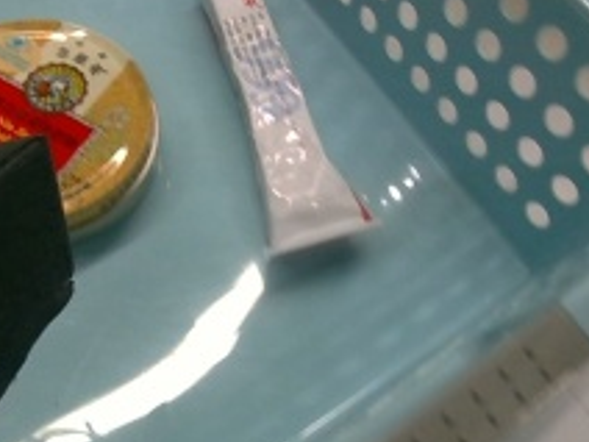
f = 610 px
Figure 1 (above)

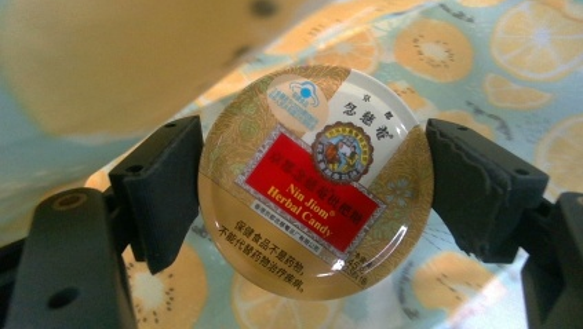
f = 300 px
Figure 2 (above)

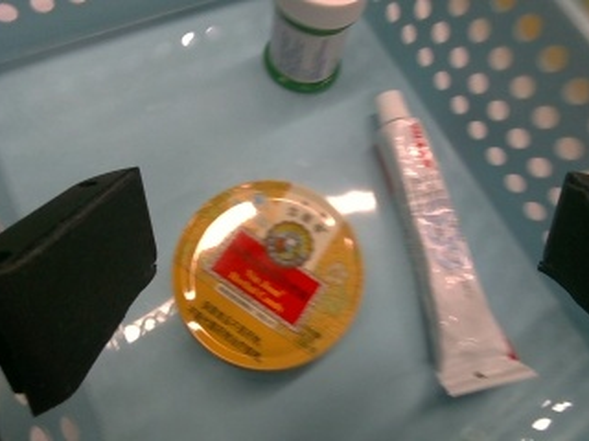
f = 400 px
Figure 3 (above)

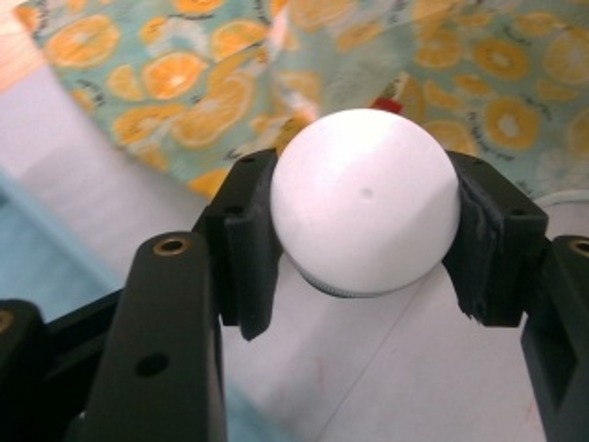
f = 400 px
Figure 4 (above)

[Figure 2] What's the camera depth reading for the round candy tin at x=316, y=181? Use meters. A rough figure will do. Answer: 0.08 meters
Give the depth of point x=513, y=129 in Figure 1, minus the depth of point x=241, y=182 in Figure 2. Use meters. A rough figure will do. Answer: 0.10 meters
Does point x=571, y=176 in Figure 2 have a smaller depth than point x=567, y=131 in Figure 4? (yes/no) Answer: yes
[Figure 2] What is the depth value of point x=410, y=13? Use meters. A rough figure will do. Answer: 0.19 meters
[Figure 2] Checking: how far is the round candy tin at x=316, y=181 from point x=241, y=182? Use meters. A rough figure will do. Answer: 0.02 meters
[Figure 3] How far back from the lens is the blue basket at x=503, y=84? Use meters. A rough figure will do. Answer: 0.16 meters
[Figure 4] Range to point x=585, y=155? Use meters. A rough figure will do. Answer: 0.27 meters
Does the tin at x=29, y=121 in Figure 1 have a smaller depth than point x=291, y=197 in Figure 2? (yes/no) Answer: no
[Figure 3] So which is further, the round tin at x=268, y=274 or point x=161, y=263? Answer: point x=161, y=263
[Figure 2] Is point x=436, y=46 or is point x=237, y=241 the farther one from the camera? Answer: point x=436, y=46
